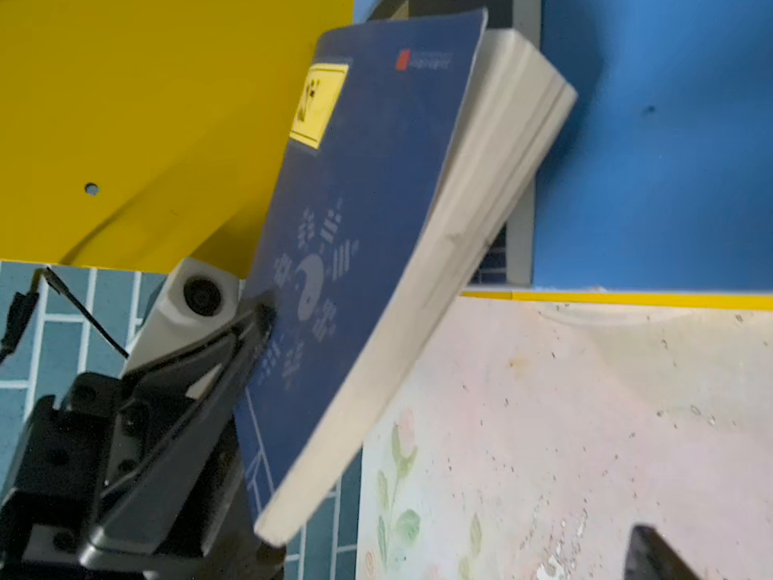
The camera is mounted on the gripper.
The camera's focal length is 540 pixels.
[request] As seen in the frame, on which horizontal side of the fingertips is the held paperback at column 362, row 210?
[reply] Left.
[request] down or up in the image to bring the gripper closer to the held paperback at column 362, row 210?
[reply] Up.
